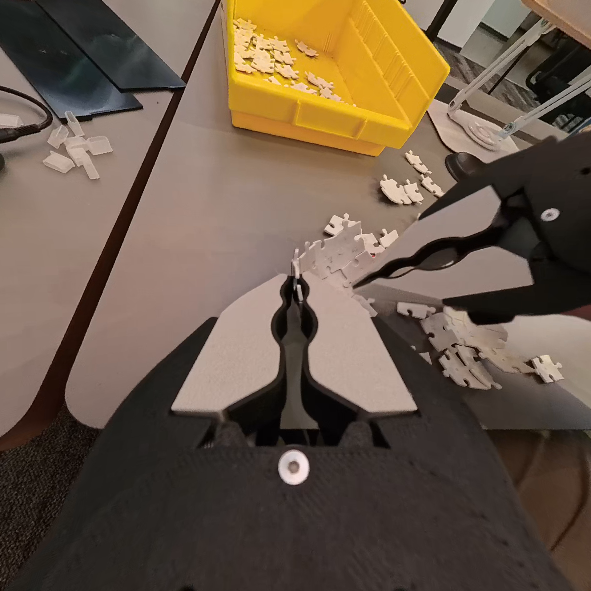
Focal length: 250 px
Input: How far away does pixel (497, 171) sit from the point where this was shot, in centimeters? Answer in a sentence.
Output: The range from the camera to pixel (497, 171) is 14.1 cm.
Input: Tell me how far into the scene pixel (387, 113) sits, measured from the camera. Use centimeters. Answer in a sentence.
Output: Pixel (387, 113) appears at a camera distance of 31.2 cm.
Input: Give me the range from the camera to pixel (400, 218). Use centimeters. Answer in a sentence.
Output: Pixel (400, 218) is at a depth of 28.5 cm.
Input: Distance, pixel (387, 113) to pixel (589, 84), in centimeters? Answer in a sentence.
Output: The distance of pixel (387, 113) from pixel (589, 84) is about 36.1 cm.
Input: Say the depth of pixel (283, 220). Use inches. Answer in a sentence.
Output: The range from the camera to pixel (283, 220) is 9.0 in.
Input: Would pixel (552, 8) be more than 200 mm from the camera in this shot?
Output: yes
